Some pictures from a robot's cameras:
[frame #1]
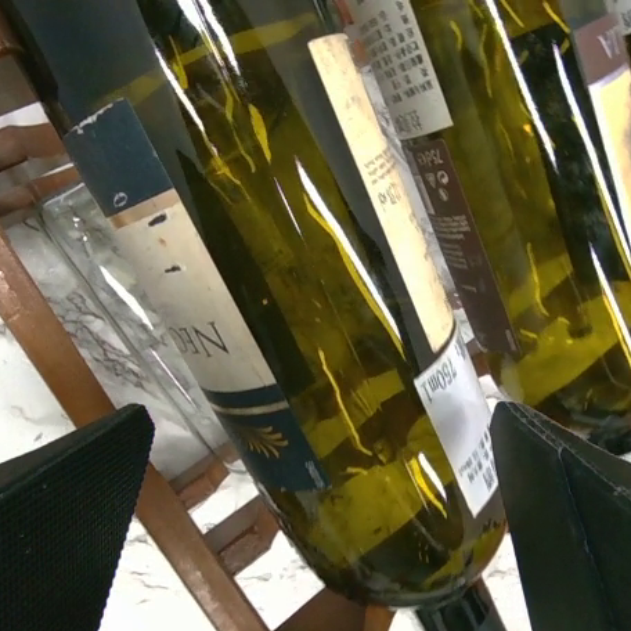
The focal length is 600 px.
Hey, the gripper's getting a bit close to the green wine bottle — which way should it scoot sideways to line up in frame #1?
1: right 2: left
2
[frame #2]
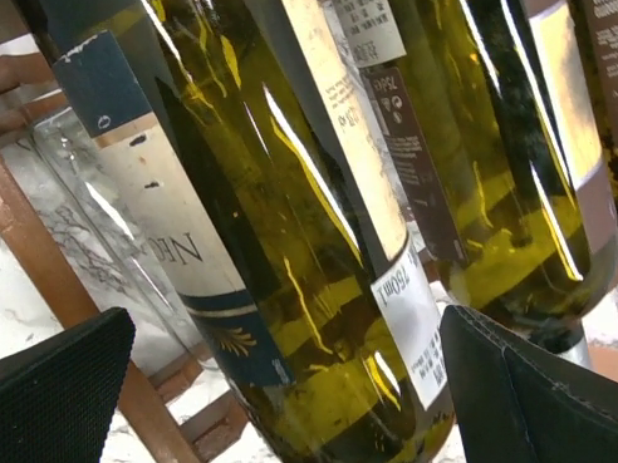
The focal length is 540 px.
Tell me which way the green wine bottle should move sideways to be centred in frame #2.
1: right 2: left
1
